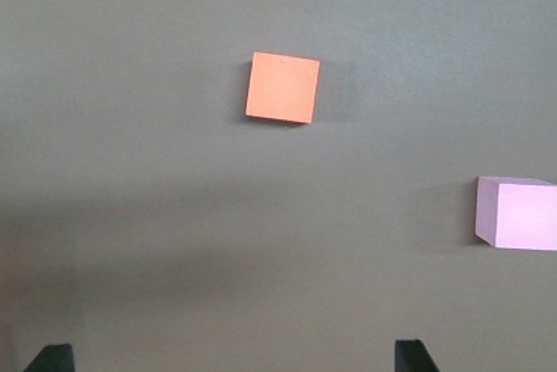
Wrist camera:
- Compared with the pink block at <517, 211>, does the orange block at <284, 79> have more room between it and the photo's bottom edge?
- yes
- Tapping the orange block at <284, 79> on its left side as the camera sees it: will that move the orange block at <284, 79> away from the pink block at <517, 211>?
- no
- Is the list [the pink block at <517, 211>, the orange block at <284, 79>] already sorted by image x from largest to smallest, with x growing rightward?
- yes
